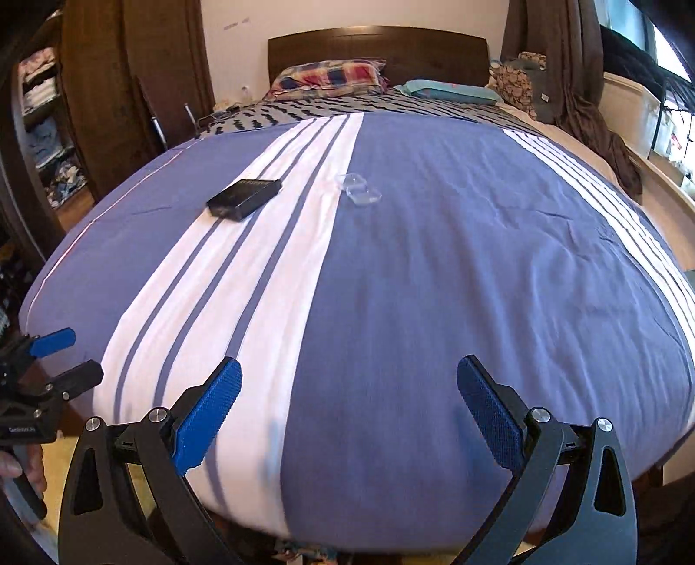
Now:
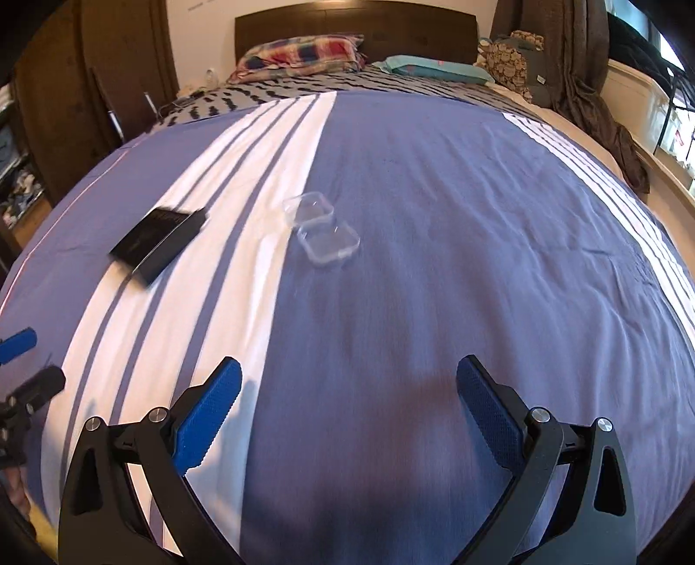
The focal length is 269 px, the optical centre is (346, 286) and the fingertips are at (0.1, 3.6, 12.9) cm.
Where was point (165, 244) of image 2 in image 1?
[257, 195]
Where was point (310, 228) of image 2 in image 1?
[353, 189]
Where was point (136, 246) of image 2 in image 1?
[233, 196]
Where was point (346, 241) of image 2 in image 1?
[374, 195]
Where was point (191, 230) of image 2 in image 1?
[273, 191]
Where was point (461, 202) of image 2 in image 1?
[447, 182]
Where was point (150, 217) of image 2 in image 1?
[239, 183]
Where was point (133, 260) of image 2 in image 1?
[232, 203]
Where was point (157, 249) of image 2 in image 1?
[252, 197]
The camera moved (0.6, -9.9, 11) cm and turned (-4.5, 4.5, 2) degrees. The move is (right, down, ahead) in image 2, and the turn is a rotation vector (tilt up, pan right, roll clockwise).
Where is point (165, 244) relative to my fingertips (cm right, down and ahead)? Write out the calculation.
Same point in image 1: (257, 195)
Lens distortion: too large to triangulate
Depth by eye ≈ 16.9 cm
Right of the camera ≈ -13.8 cm
Down from the camera ≈ -3.2 cm
Offset = (right, down, depth) − fingertips = (-13.8, -3.2, 16.9) − (0.1, 3.6, 12.9) = (-13.9, -6.8, 4.0) cm
Between the fingers? no
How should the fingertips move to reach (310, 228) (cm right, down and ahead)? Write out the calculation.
Same point in image 1: (353, 189)
Lens distortion: too large to triangulate
Depth by eye ≈ 19.5 cm
Right of the camera = (x − centre x) × depth ÷ focal length = (310 − 346) × 19.5 ÷ 269 = -2.6 cm
Down from the camera = (y − centre y) × depth ÷ focal length = (228 − 286) × 19.5 ÷ 269 = -4.2 cm
Offset = (right, down, depth) − fingertips = (-2.6, -4.2, 19.5) − (0.1, 3.6, 12.9) = (-2.7, -7.8, 6.6) cm
Between the fingers? no
